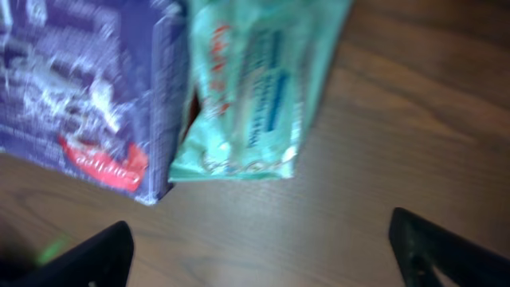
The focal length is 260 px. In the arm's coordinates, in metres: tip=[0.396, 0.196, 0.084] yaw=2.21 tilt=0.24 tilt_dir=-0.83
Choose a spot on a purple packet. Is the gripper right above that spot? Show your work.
Purple packet: pixel (94, 58)
Spot straight below the gripper: (277, 160)
Offset right in the picture ≈ -0.083 m
Offset up in the picture ≈ 0.056 m
Picture right, in the arm's axes = (cos(yaw), sin(yaw)) = (cos(2.21), sin(2.21)) = (-0.597, 0.803)
Picture up, in the arm's axes = (-sin(yaw), cos(yaw)) = (-0.803, -0.597)
Move = offset right × picture right + offset up × picture up = -0.083 × (-0.597, 0.803) + 0.056 × (-0.803, -0.597) = (0.005, -0.100) m
New position = tip + move = (0.396, 0.196) + (0.005, -0.100) = (0.401, 0.096) m
Length of the move = √(0.005² + (-0.100)²) = 0.100 m
Lined up (within 0.02 m)? 0.100 ≥ 0.02, so no
